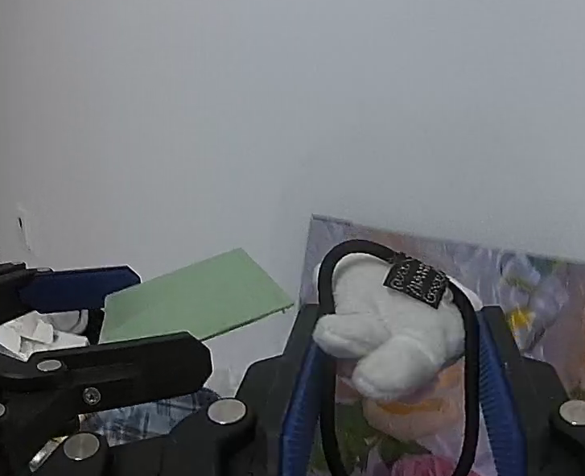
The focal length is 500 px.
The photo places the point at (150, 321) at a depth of 0.17 m.
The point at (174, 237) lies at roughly 0.60 m from the camera.
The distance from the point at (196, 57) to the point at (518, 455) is 0.55 m.
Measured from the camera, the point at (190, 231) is 0.58 m away.
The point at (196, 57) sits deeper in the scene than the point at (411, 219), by 0.14 m.
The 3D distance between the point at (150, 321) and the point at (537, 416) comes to 0.14 m.
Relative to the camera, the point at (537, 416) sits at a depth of 0.07 m.
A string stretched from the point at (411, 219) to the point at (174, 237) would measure 0.32 m.
